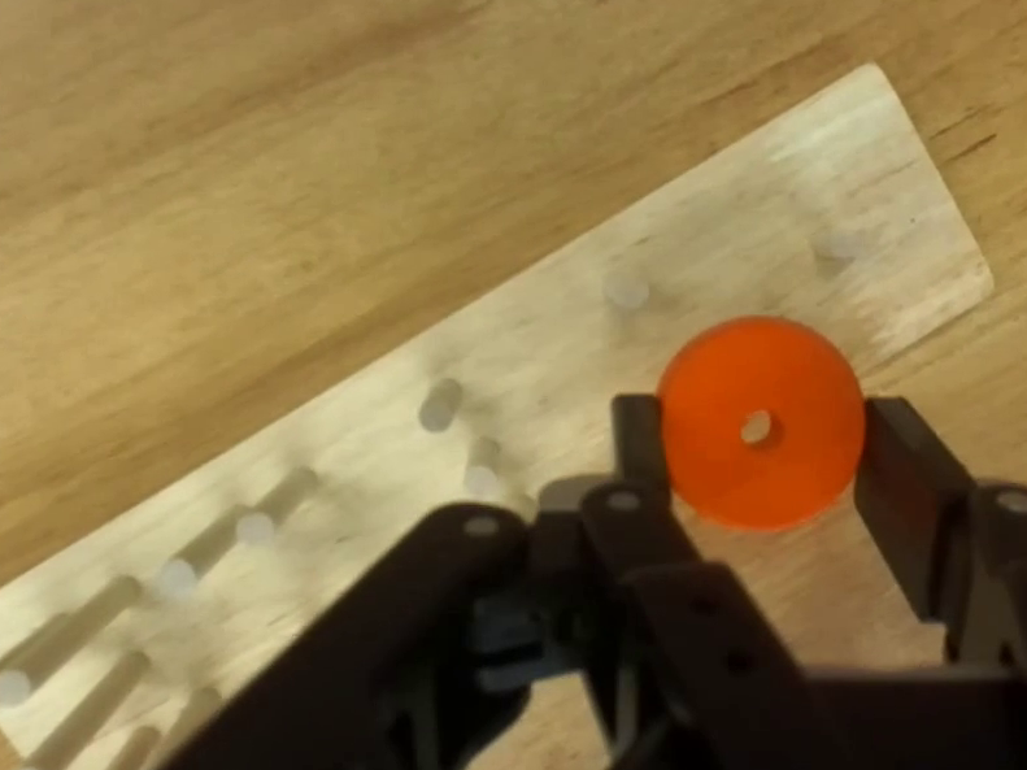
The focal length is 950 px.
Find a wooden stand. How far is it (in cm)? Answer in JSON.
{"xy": [888, 203], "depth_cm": 19.2}
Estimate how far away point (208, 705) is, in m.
0.187
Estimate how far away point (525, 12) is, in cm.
19.2
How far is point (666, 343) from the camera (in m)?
0.191
